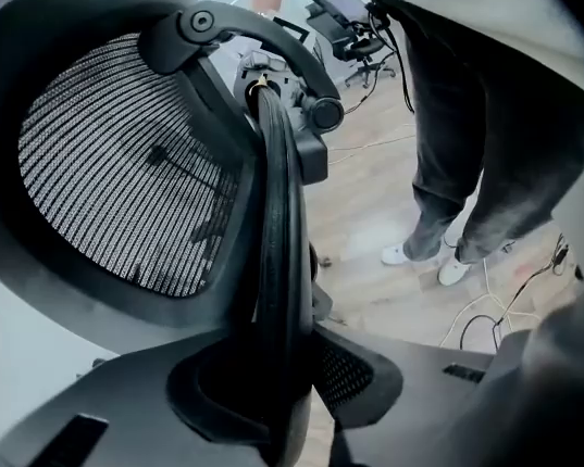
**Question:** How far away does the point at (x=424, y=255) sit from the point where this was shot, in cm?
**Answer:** 79.2 centimeters.

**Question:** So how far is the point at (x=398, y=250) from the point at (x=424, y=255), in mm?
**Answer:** 173 millimeters.

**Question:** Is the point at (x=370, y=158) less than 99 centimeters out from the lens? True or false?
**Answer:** False.

